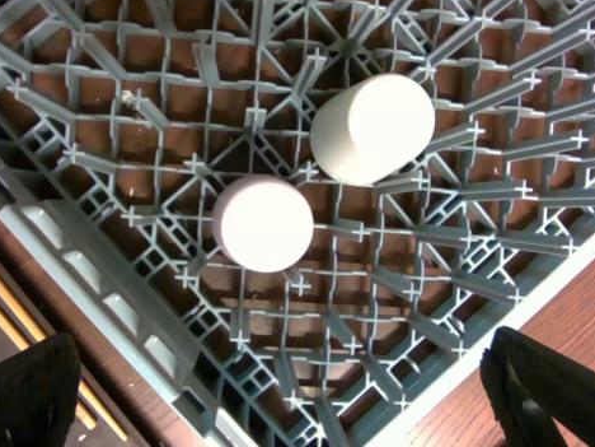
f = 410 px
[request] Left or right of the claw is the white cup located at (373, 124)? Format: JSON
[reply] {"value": "right"}
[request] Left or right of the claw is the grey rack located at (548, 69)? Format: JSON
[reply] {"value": "right"}
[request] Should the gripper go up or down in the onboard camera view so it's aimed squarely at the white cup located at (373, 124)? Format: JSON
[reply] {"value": "up"}
